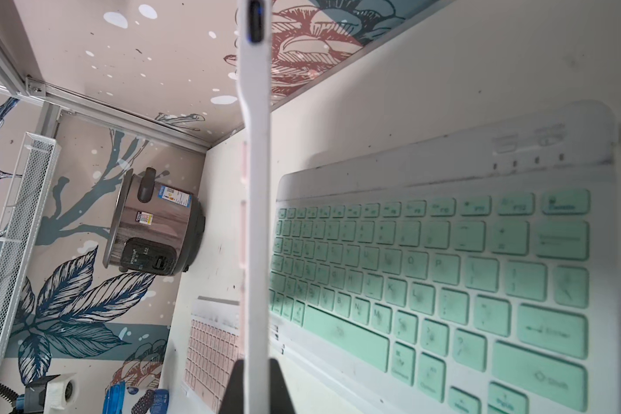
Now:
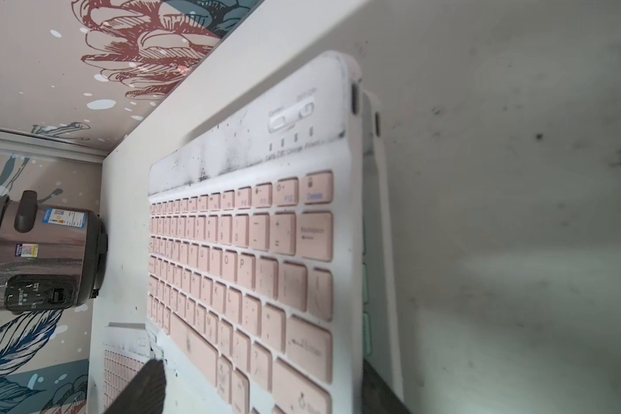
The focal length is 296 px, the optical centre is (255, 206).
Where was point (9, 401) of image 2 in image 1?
[104, 345]
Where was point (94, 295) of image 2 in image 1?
[185, 269]
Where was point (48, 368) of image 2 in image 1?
[136, 325]
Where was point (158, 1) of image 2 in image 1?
[315, 9]
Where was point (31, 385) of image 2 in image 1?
[121, 336]
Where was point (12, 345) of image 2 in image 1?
[112, 297]
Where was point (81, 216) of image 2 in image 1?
[187, 197]
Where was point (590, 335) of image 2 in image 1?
out of view
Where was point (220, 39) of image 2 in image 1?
[363, 47]
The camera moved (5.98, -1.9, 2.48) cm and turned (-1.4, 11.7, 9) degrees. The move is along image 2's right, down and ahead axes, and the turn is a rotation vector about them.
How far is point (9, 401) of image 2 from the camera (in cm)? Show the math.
Same point in image 1: (104, 345)
Lens distortion: small, but non-square pixels can throw off triangulation
Estimated depth ≈ 61.6 cm
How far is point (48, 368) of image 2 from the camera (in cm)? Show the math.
Same point in image 1: (136, 325)
Lens distortion: small, but non-square pixels can throw off triangulation
Estimated depth ≈ 65.7 cm
